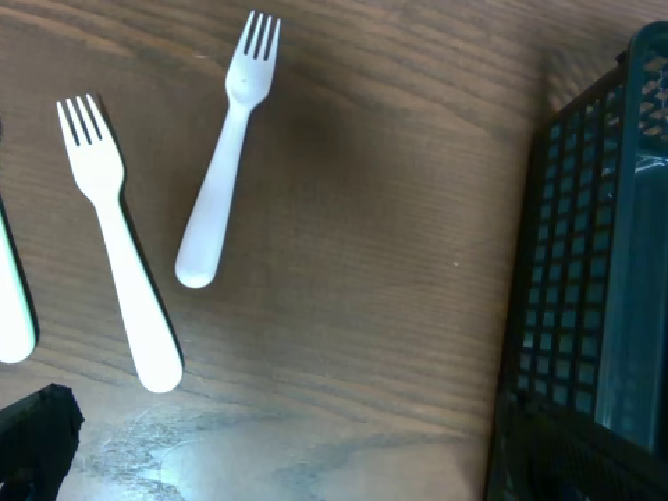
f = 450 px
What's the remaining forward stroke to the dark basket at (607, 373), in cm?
7.3cm
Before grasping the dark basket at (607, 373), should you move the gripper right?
Yes
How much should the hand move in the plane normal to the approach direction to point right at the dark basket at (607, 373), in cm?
13.4cm to the right / 5.4cm down
